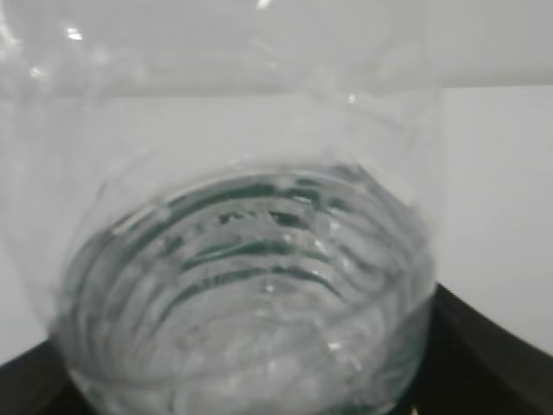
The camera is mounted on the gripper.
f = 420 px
viewer distance to point (x=157, y=50) ... 36.5 cm
viewer distance to point (x=68, y=82) ... 38.0 cm
viewer distance to point (x=465, y=146) ... 26.2 cm
viewer distance to point (x=466, y=188) ... 23.0 cm
viewer distance to point (x=481, y=145) ... 26.1 cm
viewer distance to point (x=435, y=115) ... 30.0 cm
